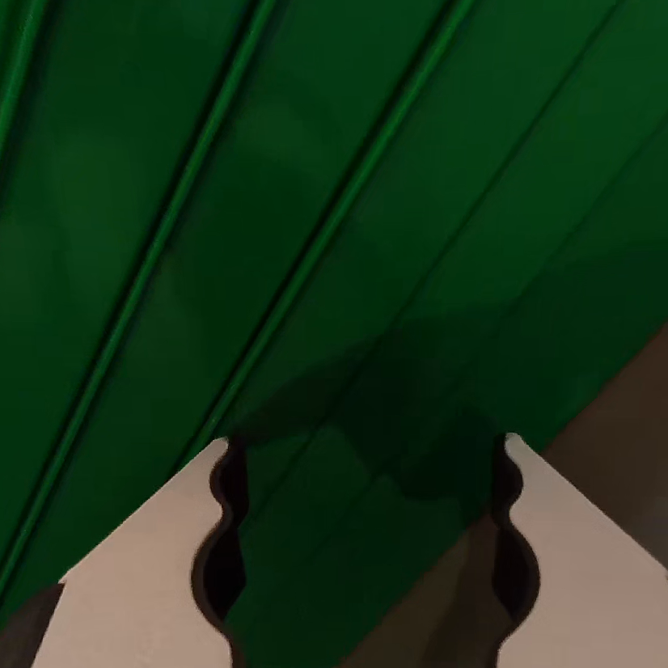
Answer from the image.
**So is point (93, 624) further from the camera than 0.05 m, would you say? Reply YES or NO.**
YES

